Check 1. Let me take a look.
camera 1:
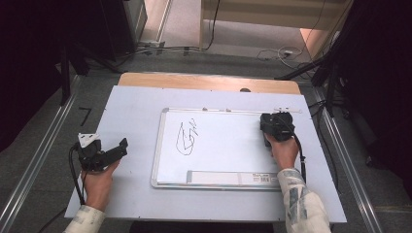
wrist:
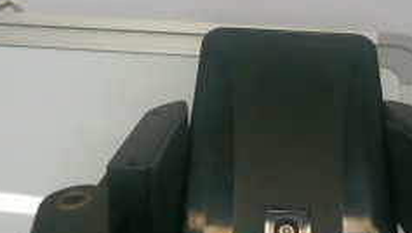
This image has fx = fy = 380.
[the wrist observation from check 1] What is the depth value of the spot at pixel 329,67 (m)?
About 0.089m

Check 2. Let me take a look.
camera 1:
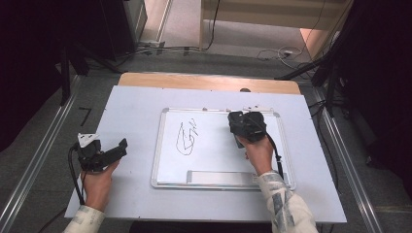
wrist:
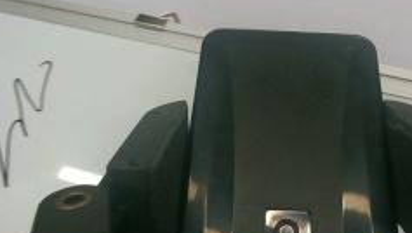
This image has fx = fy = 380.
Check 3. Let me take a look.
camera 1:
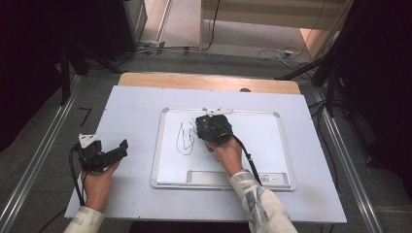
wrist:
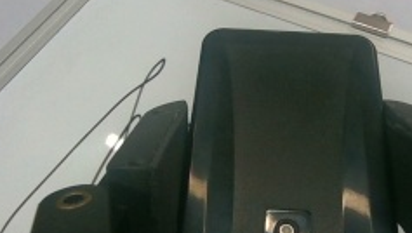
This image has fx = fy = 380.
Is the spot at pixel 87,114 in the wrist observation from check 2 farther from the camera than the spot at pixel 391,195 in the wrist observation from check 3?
Yep

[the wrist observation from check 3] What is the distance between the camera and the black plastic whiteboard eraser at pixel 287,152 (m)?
About 0.080m

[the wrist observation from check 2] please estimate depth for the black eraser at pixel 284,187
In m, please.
About 0.077m

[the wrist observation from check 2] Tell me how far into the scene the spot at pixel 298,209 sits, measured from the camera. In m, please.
About 0.074m

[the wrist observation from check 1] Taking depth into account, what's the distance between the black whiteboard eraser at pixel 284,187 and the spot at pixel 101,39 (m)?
About 0.122m

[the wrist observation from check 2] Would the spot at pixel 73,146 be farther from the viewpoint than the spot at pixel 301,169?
Yep

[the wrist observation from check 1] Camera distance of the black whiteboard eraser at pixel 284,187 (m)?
About 0.078m

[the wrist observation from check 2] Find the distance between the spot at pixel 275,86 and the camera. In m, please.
About 0.088m

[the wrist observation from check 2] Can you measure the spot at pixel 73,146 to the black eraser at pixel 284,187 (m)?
About 0.145m

